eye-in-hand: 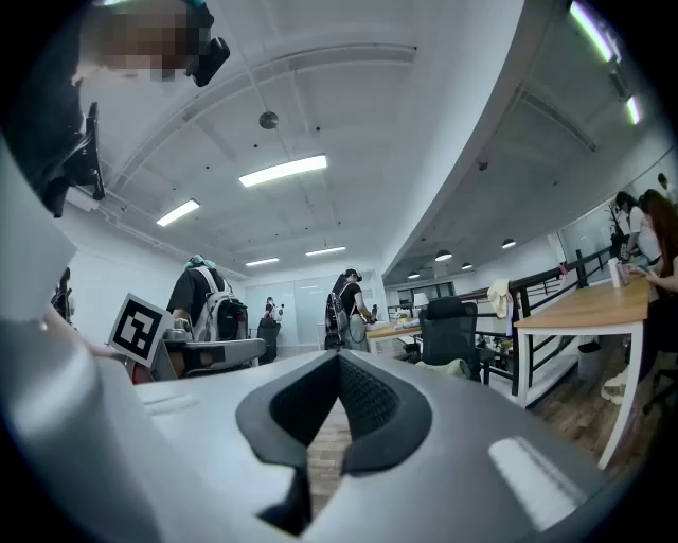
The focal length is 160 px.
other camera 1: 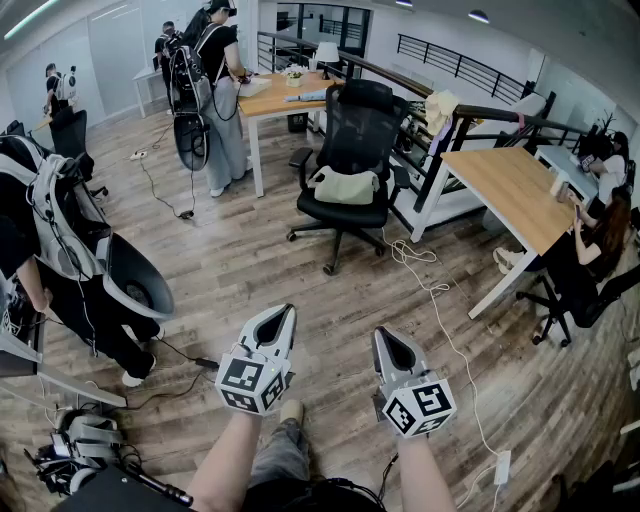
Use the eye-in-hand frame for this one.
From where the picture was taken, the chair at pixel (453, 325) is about 1.1 m away.
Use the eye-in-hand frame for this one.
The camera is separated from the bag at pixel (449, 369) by 0.7 m.
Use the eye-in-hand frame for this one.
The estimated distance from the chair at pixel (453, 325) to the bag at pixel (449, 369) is 0.5 m.
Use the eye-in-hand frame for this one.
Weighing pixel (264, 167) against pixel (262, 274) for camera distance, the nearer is pixel (264, 167).
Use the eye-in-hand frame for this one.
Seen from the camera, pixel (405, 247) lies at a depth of 3.2 m.
